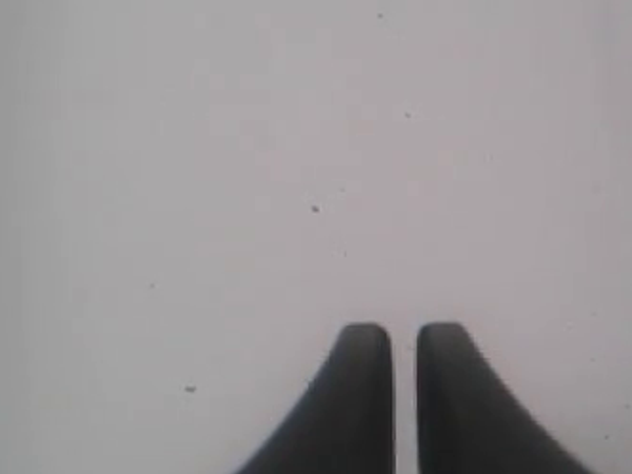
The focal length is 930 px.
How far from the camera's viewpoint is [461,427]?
0.09m

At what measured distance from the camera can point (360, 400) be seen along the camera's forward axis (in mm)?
94

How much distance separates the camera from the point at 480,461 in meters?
0.08

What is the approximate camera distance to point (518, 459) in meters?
0.08
